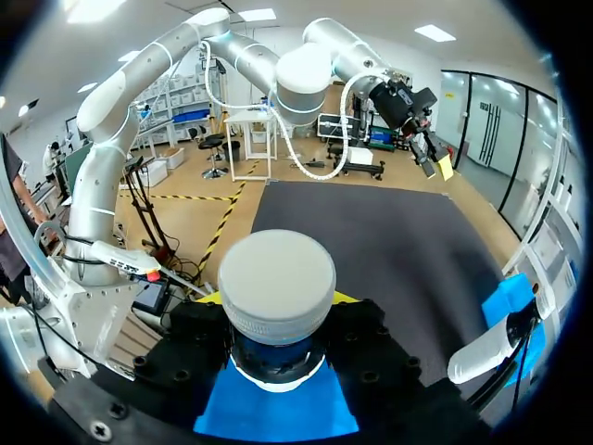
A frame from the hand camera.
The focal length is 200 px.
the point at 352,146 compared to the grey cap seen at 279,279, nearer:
the grey cap seen at 279,279
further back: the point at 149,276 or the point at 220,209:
the point at 220,209
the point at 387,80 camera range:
0.226 m
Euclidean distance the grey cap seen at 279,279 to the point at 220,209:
1.799 m
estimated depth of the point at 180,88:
2.970 m
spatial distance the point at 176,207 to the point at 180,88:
3.023 m
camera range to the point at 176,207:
1.781 m
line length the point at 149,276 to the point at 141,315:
0.560 m
